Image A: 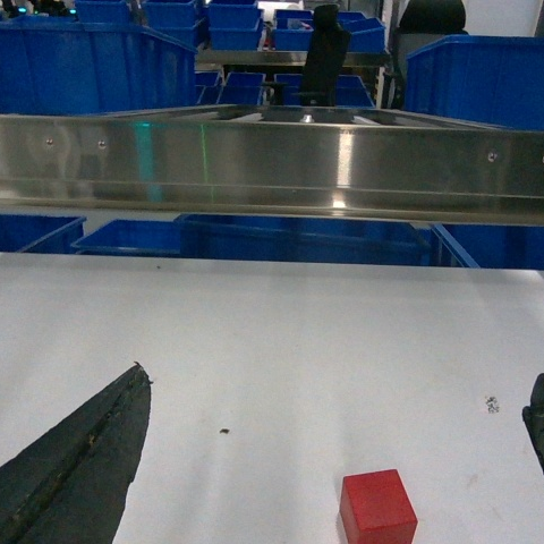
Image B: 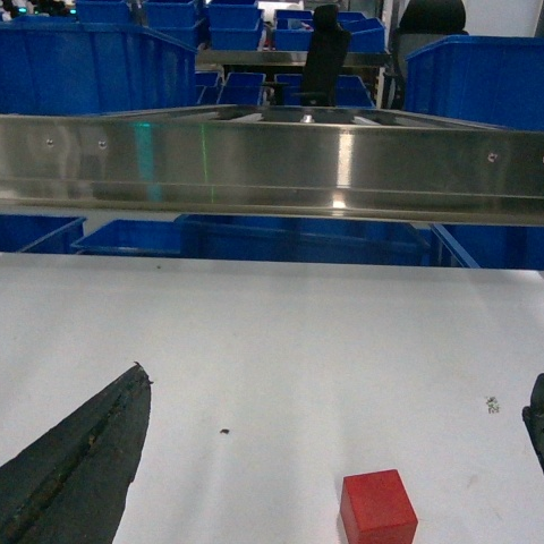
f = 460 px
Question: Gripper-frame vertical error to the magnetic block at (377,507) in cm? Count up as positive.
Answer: -16.9

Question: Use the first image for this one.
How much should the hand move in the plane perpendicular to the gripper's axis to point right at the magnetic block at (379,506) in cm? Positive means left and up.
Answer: -3.4, -16.8

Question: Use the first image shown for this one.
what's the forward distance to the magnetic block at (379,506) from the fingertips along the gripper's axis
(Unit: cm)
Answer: 8.3

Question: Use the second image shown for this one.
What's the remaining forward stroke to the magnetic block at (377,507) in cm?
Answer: 8.2

